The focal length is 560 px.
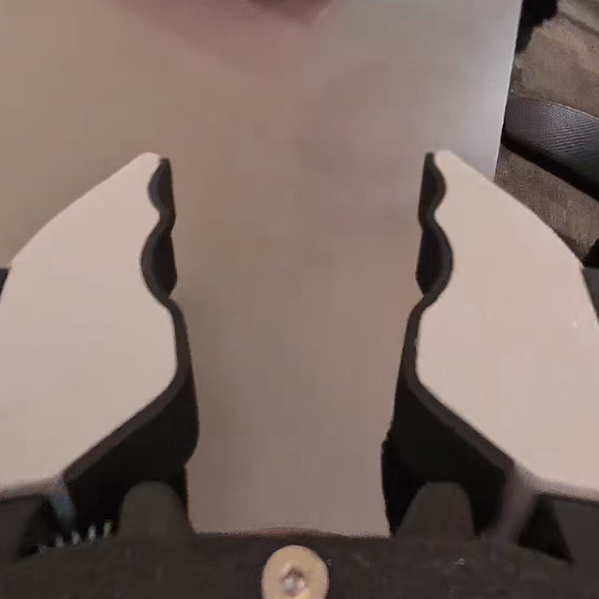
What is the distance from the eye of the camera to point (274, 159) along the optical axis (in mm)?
312

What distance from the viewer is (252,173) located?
30.2 centimetres

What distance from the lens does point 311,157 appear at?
32.4 centimetres

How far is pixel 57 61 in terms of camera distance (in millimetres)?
295

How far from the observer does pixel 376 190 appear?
32.8cm

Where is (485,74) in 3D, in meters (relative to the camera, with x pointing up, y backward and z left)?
(0.198, -0.450, -0.160)

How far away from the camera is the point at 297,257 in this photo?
28.2 centimetres

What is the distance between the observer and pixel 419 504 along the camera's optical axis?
0.208 feet

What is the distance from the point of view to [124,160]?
0.906 ft

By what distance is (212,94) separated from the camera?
0.32 m
